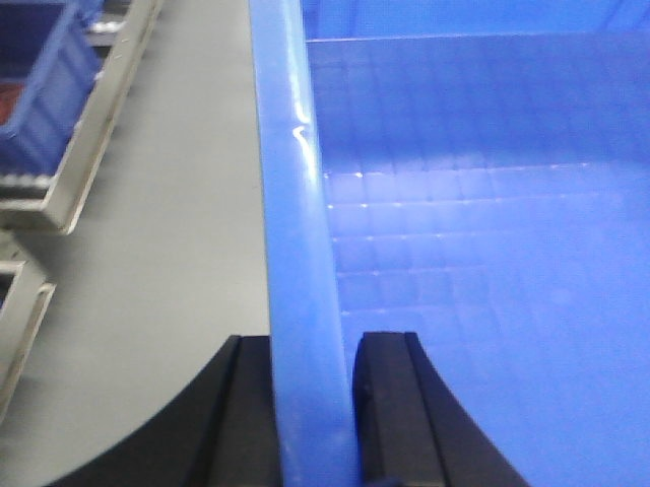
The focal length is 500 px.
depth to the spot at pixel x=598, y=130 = 388 millimeters
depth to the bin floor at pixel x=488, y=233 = 273 millimeters
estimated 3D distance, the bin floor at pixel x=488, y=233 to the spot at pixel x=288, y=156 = 199 millimeters
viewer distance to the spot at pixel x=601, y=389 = 260 millimeters
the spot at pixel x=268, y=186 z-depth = 95 millimeters
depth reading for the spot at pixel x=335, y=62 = 351 millimeters
